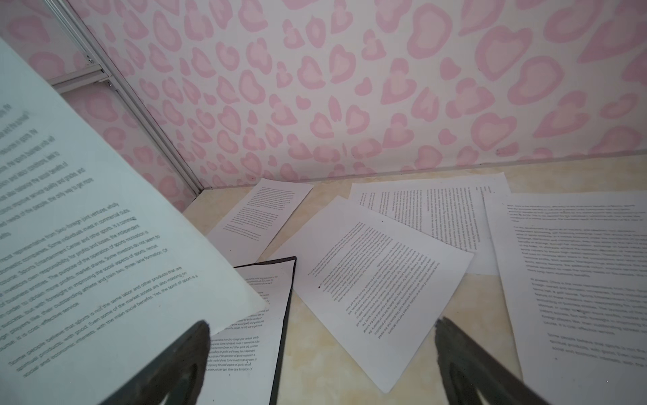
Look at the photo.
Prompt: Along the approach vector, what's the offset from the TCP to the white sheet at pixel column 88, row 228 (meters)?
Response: I'd say 0.072 meters.

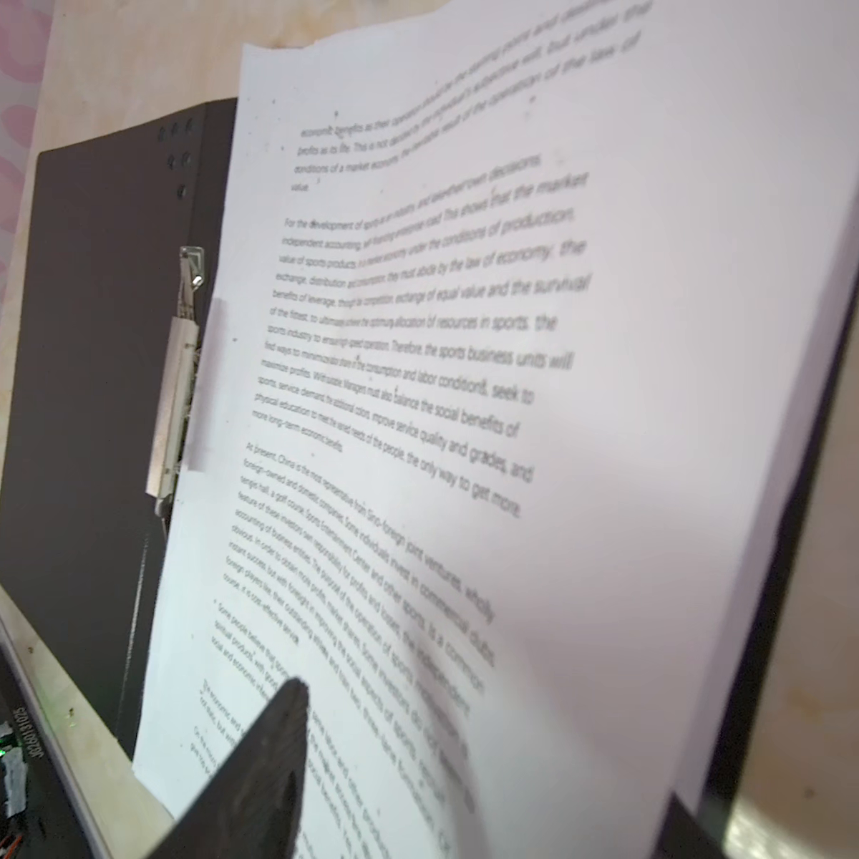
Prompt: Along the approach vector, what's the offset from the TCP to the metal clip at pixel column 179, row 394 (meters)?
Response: I'd say 0.115 meters.

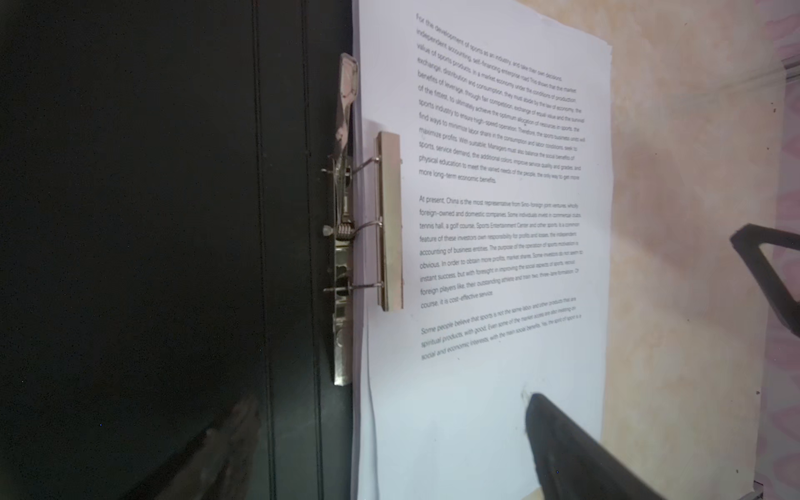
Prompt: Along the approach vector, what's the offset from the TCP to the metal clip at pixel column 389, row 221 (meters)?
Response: I'd say 0.054 meters.

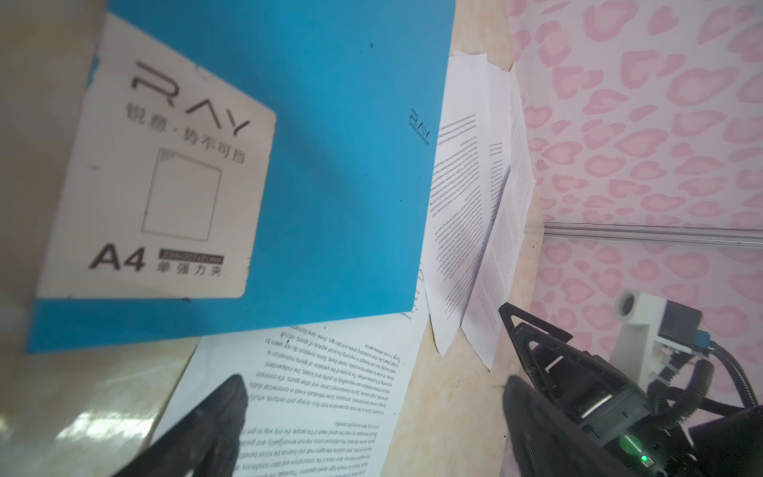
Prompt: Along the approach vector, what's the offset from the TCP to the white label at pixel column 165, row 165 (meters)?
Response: I'd say 0.034 meters.

